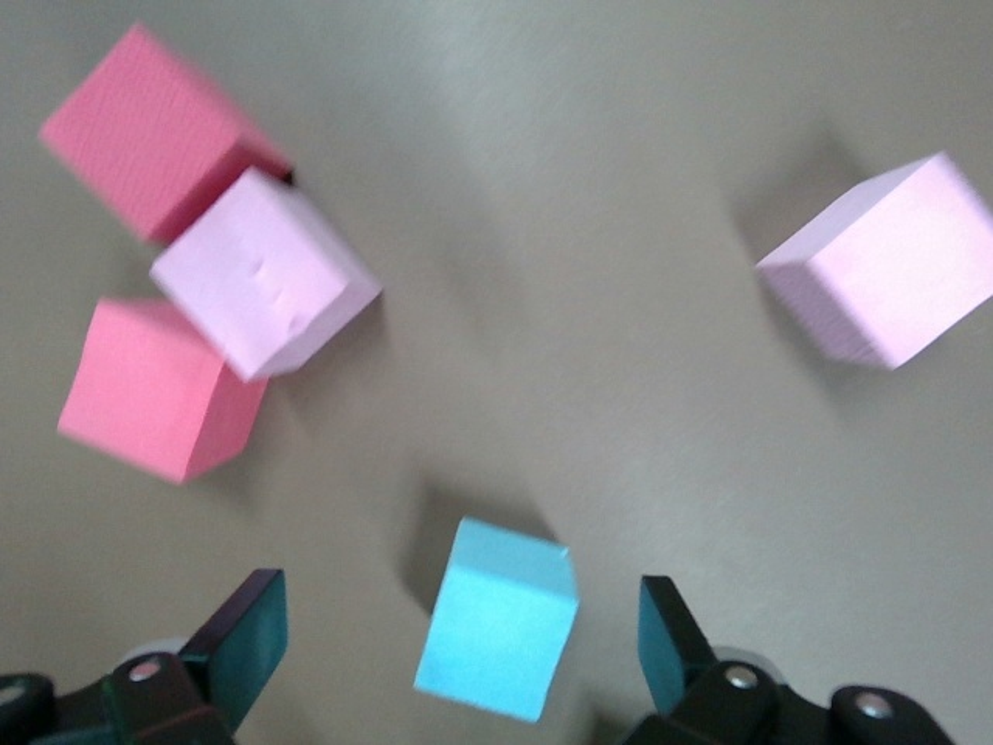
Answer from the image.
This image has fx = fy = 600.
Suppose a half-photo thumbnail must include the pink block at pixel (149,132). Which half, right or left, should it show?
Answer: Left
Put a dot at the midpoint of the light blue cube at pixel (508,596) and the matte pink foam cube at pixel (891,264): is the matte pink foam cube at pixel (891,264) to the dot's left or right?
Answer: Right
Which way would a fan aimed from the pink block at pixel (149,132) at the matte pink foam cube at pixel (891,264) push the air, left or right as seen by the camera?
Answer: Right
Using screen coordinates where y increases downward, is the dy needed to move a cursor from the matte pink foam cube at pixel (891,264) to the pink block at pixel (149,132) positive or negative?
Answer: Negative
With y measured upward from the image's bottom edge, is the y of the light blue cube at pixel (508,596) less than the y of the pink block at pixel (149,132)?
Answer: Yes
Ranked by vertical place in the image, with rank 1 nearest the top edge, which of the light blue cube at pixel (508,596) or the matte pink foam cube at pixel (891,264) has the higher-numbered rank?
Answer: The light blue cube
